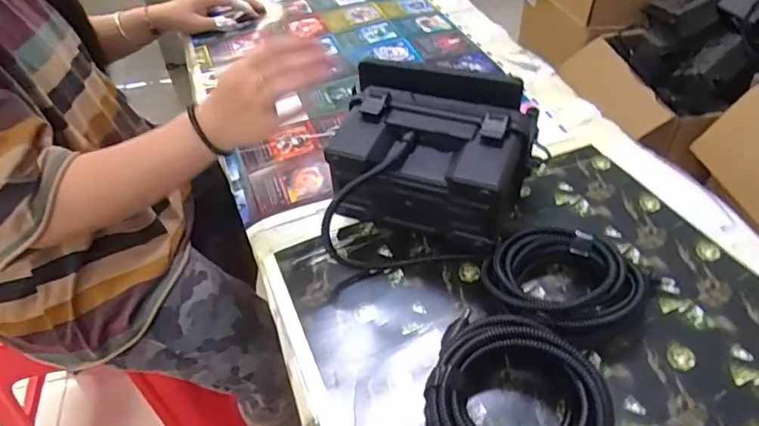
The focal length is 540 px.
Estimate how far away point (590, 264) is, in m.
0.435
